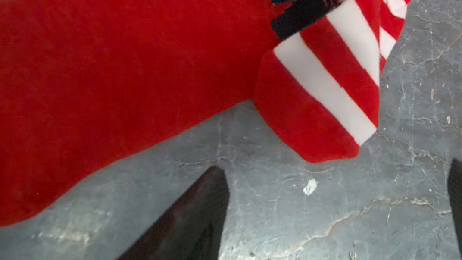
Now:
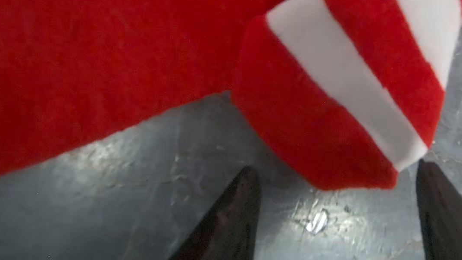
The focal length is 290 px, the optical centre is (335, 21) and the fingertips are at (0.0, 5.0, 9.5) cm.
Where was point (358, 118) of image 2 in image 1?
[329, 109]
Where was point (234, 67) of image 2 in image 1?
[254, 82]
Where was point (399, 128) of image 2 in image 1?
[355, 114]
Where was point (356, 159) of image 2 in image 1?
[331, 138]
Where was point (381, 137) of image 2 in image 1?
[344, 121]
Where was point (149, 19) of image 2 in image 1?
[206, 60]
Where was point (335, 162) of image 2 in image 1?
[318, 141]
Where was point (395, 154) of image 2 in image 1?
[355, 133]
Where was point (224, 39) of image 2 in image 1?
[247, 68]
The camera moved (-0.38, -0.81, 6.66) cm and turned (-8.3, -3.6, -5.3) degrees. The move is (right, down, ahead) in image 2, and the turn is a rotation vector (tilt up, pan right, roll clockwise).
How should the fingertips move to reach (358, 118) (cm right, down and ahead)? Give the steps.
Same point in image 1: (329, 109)
Lens distortion: small
Without the rotation = (329, 109) rotated by (8.3, 3.6, 5.3) degrees = (341, 65)
Parallax in y = 65 − 118 = -53 px
Pixels from centre = 65 − 21 = 44 px
Depth = (focal length × move down − pixels from centre × move ahead) ÷ parallax = (290 × (-0.81) − 44 × 6.66) ÷ (-53) = (-234.9 − 293.04) ÷ (-53) = -527.94 ÷ (-53) = 10.0 cm
Right of the camera ≈ 0.8 cm
Down from the camera ≈ 3.1 cm
From the fingertips = (right, down, depth) − fingertips = (0.8, 3.1, 10.0) − (0.0, 5.0, 9.5) = (0.8, -1.9, 0.5) cm
If I closed now, would that point be between the fingertips? maybe
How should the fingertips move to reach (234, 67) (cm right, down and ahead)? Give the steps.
Same point in image 1: (254, 82)
Lens distortion: small
Without the rotation = (254, 82) rotated by (8.3, 3.6, 5.3) degrees = (271, 32)
Parallax in x = 271 − 234 = 37 px
Pixels from centre = 271 − 335 = -64 px
Depth = (focal length × move right − pixels from centre × move ahead) ÷ parallax = (290 × (-0.38) − (-64) × 6.66) ÷ 37 = (-110.2 − (-426.24)) ÷ 37 = 316.04 ÷ 37 = 8.5 cm
Right of the camera = (x − centre x) × depth ÷ focal length = (234 − 335) × 8.5 ÷ 290 = -3.0 cm
Down from the camera = (y − centre y) × depth ÷ focal length = (67 − 21) × 8.5 ÷ 290 = 1.3 cm
From the fingertips = (right, down, depth) − fingertips = (-3.0, 1.3, 8.5) − (0.0, 5.0, 9.5) = (-3.0, -3.7, -1.0) cm
If I closed now, would that point be between the fingertips? no
